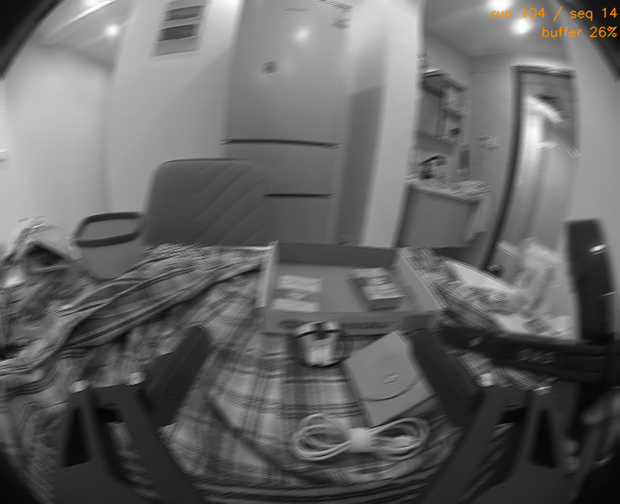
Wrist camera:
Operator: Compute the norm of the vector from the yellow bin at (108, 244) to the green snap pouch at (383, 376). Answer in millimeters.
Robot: approx 416 mm
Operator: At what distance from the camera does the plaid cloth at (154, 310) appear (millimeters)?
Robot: It's roughly 236 mm from the lens.
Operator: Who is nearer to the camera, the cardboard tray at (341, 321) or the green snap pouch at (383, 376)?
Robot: The green snap pouch.
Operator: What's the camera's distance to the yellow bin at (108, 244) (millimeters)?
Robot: It's 275 mm away.
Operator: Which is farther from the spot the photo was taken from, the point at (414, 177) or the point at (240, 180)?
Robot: I'd go with the point at (414, 177).
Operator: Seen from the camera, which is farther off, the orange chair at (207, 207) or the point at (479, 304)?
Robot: The orange chair at (207, 207), by depth.
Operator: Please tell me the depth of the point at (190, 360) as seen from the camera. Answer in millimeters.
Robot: Maybe 85 mm.
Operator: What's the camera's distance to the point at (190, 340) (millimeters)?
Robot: Somewhere near 90 mm.
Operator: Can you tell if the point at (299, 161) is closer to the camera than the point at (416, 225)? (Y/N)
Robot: Y
